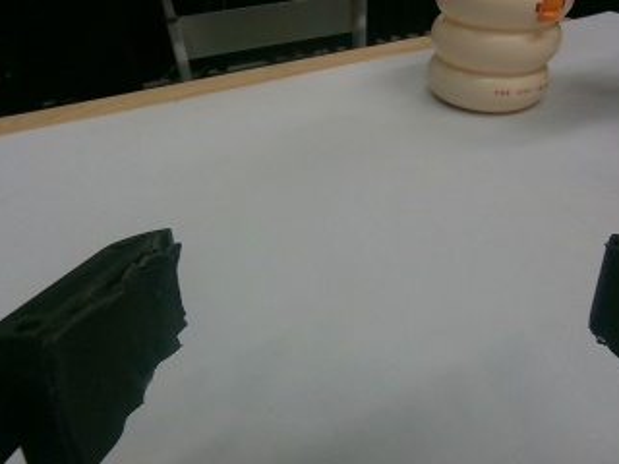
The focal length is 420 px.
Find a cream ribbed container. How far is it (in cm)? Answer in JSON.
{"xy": [496, 35], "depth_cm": 30.8}
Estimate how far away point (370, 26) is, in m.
2.28
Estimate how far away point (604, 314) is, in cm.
8.6
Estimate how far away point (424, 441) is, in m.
0.15
